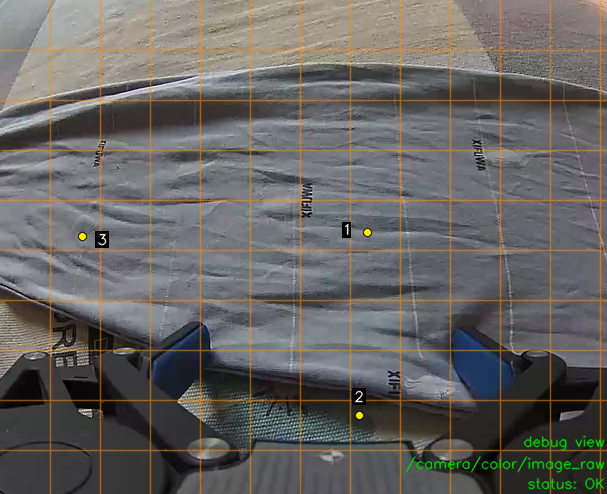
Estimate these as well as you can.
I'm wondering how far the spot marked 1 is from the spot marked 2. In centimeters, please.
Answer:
~7.4 cm
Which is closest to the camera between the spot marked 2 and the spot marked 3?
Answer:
The spot marked 2
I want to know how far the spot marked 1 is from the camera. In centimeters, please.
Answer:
~17.1 cm
